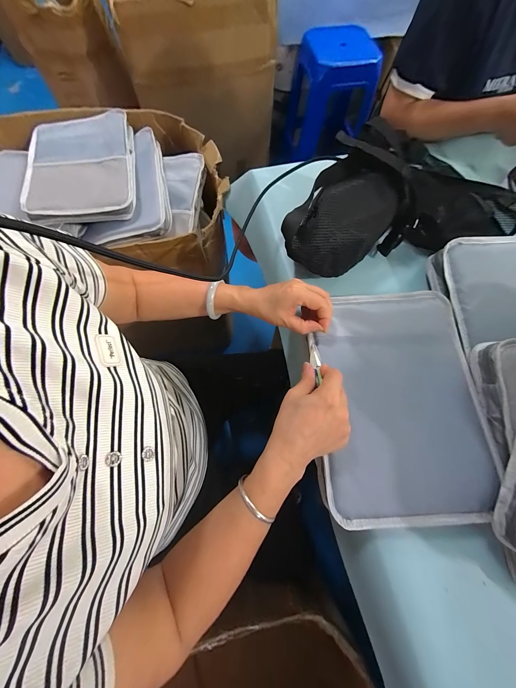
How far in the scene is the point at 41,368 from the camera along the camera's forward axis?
175 mm

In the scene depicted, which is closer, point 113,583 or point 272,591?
point 113,583

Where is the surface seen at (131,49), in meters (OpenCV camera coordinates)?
(-0.449, -1.041, 0.848)

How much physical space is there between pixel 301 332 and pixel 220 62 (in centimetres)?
124.6

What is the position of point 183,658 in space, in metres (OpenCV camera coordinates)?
(-0.069, 0.290, 0.222)

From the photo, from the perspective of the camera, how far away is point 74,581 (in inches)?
5.83

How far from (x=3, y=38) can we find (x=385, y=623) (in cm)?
296.0

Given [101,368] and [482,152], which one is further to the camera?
[482,152]

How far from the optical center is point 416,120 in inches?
20.38

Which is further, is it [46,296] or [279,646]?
[279,646]

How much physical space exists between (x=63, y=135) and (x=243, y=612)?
109.3 cm

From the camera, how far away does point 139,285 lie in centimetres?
36.6

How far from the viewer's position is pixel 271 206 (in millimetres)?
495

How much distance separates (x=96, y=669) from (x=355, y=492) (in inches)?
10.68

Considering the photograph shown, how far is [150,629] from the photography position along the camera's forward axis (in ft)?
0.70

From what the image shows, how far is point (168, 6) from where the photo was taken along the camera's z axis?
0.79 m

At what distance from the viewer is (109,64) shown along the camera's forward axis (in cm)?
101.5

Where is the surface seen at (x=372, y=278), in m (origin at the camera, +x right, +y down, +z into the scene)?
(0.205, -0.117, 0.429)

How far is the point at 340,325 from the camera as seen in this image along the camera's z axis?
1.211ft

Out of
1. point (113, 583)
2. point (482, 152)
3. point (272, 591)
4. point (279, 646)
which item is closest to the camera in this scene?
point (113, 583)

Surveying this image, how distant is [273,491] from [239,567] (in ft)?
0.27

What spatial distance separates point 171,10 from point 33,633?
143.6cm

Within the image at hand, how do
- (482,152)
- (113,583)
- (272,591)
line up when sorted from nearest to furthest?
1. (113,583)
2. (272,591)
3. (482,152)
